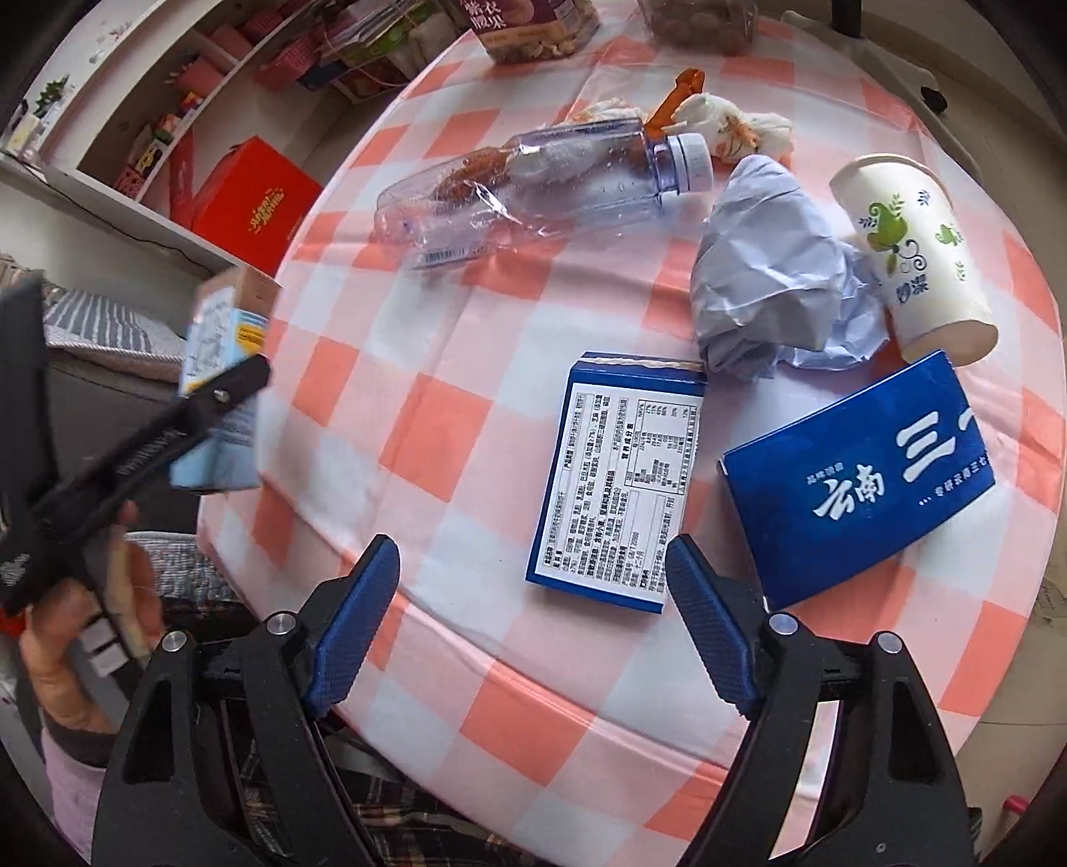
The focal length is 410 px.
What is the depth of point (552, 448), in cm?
18.8
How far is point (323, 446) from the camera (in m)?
0.248
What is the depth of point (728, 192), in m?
0.113
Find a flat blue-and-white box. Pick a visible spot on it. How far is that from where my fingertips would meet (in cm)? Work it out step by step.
Where the fingertips would meet: pixel (537, 549), depth ≈ 12.9 cm
Flat blue-and-white box: pixel (616, 480), depth ≈ 15.6 cm
Ahead = object depth - fingertip depth = 15.6 - 12.9 = 2.7 cm
Right of the fingertips ≈ 3.1 cm
Down from the fingertips ≈ -1.9 cm
Total distance = √(ahead² + right² + down²) = √(2.7² + 3.1² + (-1.9)²) = 4.5 cm
